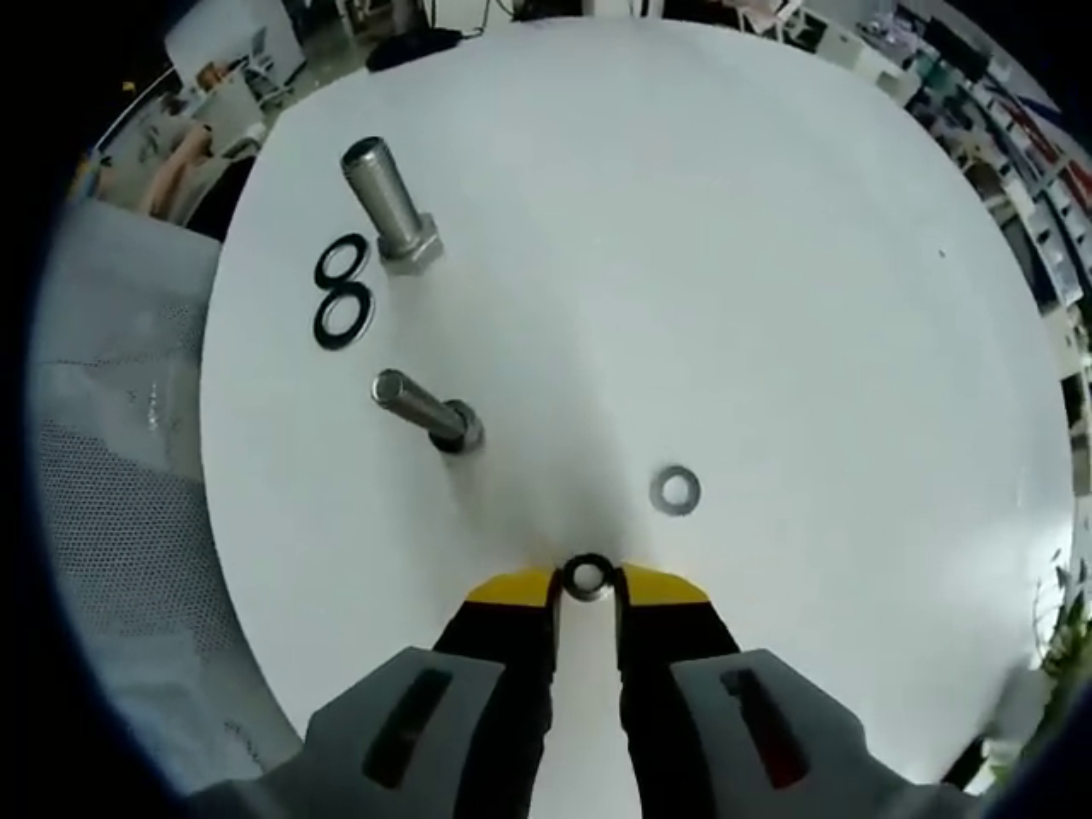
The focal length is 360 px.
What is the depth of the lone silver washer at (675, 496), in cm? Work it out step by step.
Actual span ≈ 1.9 cm
Endpoints: (675, 464), (675, 516)
Span in pixels = 516 - 464 = 52 px
Depth = focal length × actual span / span in pixels = 360 × 1.9 / 52 = 13.2 cm
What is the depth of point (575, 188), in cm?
16.2
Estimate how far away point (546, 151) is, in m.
0.170
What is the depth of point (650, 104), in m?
0.188
